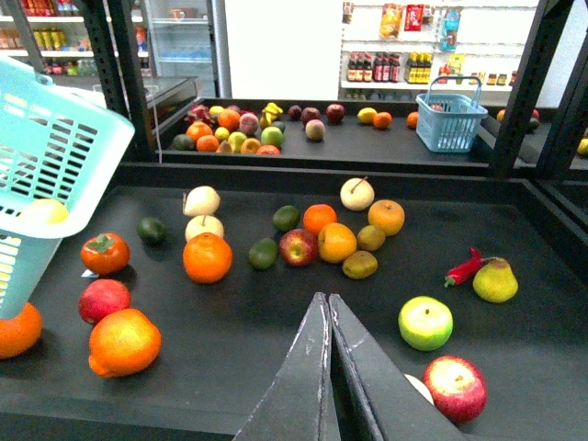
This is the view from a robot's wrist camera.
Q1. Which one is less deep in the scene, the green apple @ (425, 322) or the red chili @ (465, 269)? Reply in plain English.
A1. In the depth comparison of the green apple @ (425, 322) and the red chili @ (465, 269), the closer one is the green apple.

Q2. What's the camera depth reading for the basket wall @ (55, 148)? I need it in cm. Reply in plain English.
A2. The camera sees the basket wall @ (55, 148) at a depth of 54.1 centimetres.

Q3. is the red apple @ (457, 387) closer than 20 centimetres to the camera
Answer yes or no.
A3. no

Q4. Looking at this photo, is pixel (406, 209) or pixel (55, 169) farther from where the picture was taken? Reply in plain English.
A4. Between pixel (55, 169) and pixel (406, 209), the one that lies farther from the camera is pixel (406, 209).

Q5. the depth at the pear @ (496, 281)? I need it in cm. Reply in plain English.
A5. The camera is separated from the pear @ (496, 281) by 66.2 centimetres.

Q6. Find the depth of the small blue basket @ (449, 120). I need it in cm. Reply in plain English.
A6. From the lens, the small blue basket @ (449, 120) is about 137.6 centimetres away.

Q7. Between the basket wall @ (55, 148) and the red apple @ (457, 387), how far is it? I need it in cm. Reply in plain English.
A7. Between the red apple @ (457, 387) and the basket wall @ (55, 148), the distance is 65.7 centimetres.

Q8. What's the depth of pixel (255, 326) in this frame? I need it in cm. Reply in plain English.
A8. The camera's distance to pixel (255, 326) comes out to 63.4 centimetres.

